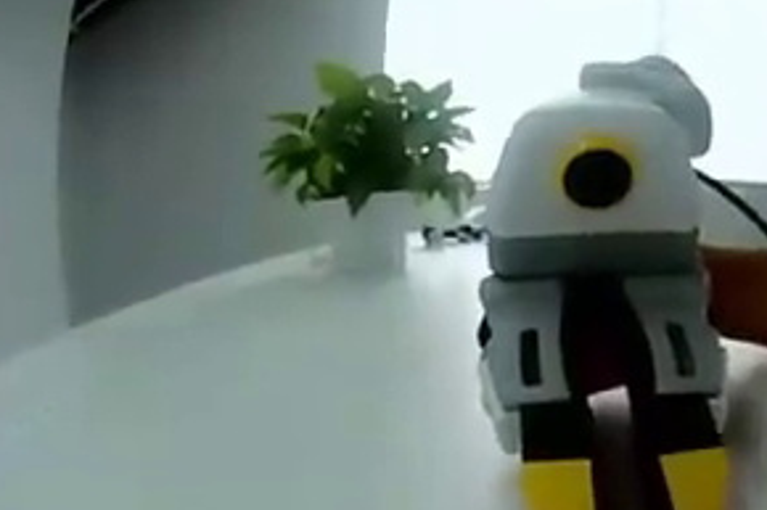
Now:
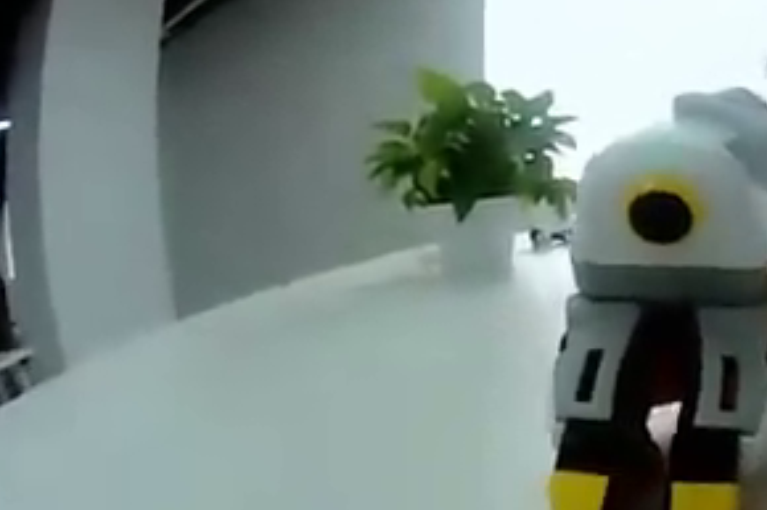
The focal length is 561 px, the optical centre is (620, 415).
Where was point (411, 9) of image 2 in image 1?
[317, 3]
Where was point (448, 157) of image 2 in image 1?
[343, 150]
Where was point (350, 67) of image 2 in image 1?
[252, 63]
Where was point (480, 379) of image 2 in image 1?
[375, 370]
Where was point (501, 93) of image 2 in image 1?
[400, 85]
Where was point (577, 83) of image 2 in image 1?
[477, 80]
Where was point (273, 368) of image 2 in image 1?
[166, 368]
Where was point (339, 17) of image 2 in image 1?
[246, 11]
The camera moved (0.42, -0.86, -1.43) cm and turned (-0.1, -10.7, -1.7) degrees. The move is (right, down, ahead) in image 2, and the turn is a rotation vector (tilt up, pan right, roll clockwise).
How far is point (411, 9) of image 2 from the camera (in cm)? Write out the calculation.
Match in image 1: (317, 3)
Lens distortion: too large to triangulate
Depth by eye ≈ 203.4 cm
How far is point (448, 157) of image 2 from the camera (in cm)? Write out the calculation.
Match in image 1: (343, 150)
Lens distortion: too large to triangulate
Depth by eye ≈ 80.8 cm
